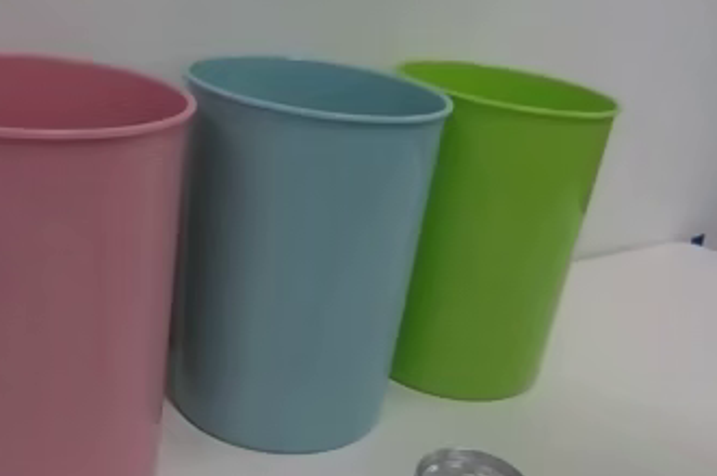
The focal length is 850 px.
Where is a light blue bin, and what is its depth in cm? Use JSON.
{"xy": [302, 219], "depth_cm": 47.7}
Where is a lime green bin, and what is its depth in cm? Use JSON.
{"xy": [514, 180], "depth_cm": 56.5}
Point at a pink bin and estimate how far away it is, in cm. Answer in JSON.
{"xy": [20, 262], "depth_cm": 37.2}
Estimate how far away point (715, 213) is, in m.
1.075
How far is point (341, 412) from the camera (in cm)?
54.8
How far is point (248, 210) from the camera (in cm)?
48.0
